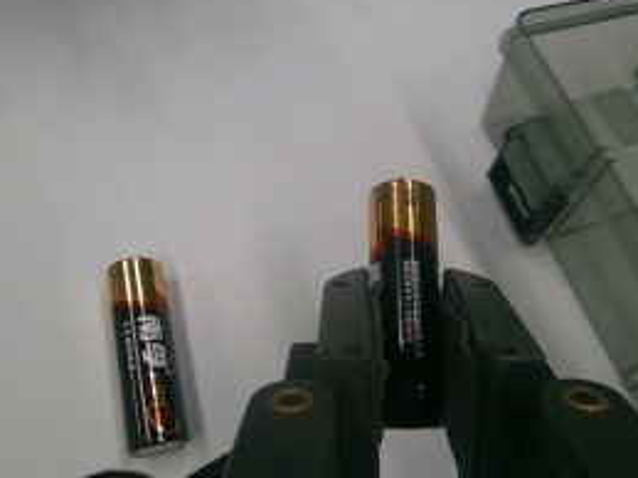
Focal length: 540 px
Width across the battery at (149, 383), please.
About 1.3cm across.
The length of the battery at (149, 383) is what?
It's about 4.9cm long.
